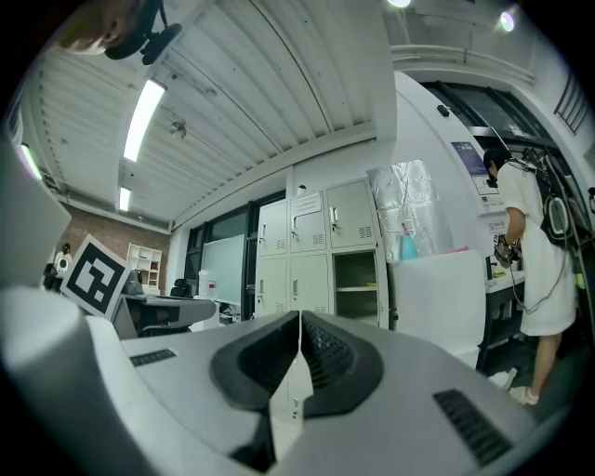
Which is the closer of the two, point (190, 226) or point (413, 152)?
Point (413, 152)
Compute the depth of point (270, 183) in camera coordinates. (Unit: cm) No need to be exact. Don't use digits.
Two hundred one centimetres
What is the distance between point (374, 165) and point (413, 152), measured point to point in cm? No need to be exact. Don't use digits.
Forty-seven centimetres
